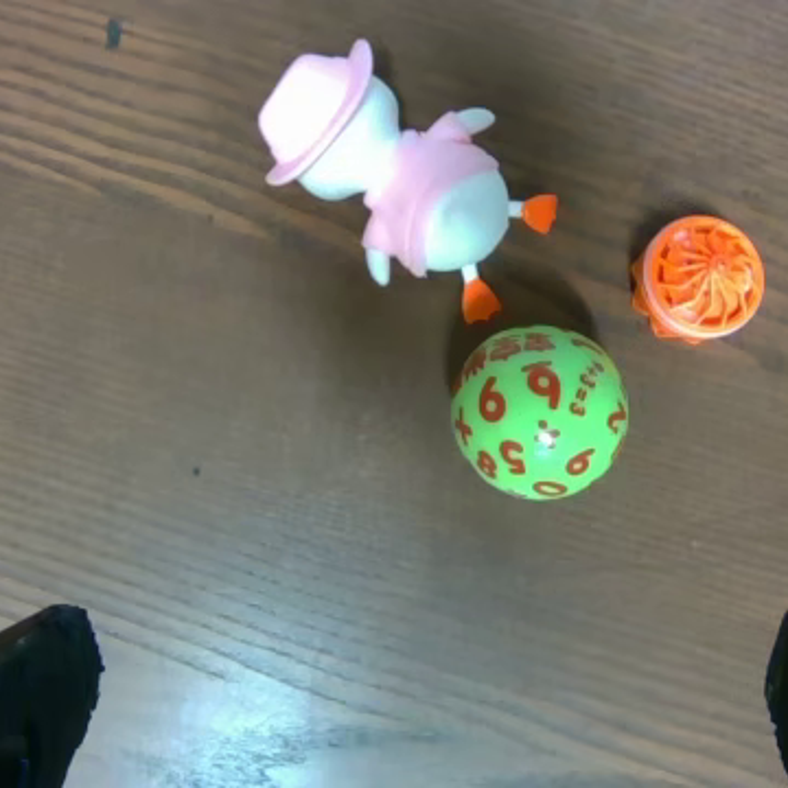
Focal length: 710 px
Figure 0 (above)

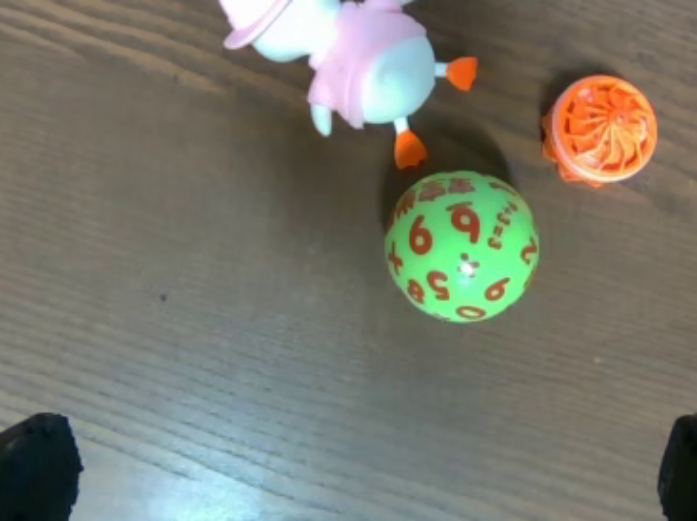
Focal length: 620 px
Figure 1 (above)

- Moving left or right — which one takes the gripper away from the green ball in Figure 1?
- left
